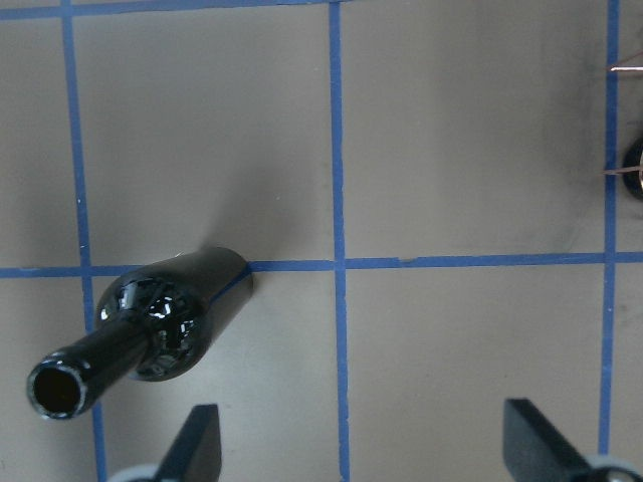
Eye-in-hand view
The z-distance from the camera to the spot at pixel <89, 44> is 42.1 cm.
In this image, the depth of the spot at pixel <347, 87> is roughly 41.6 cm.
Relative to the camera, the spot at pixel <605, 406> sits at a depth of 43.2 cm.
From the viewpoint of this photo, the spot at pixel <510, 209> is 41.9 cm away.
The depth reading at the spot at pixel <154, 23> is 41.7 cm.
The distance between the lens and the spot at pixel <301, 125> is 42.0 cm.
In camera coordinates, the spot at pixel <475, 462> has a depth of 44.2 cm.
